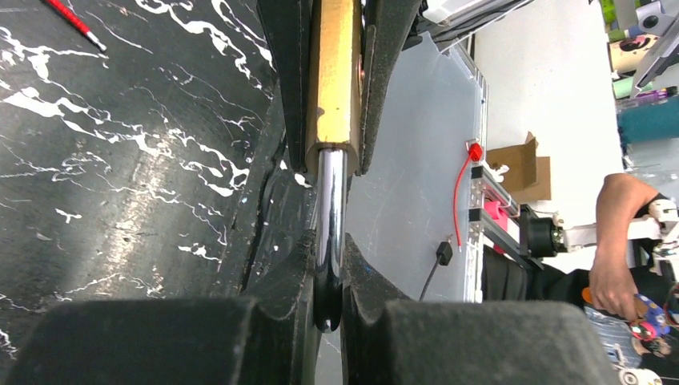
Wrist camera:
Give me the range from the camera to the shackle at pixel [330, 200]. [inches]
Roughly 3.7 in
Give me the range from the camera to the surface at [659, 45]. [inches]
Roughly 24.6 in
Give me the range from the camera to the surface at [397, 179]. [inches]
Roughly 23.0 in
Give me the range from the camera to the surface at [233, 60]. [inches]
Roughly 14.9 in
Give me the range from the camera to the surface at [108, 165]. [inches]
Roughly 11.0 in
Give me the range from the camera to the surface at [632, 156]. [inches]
Roughly 81.5 in
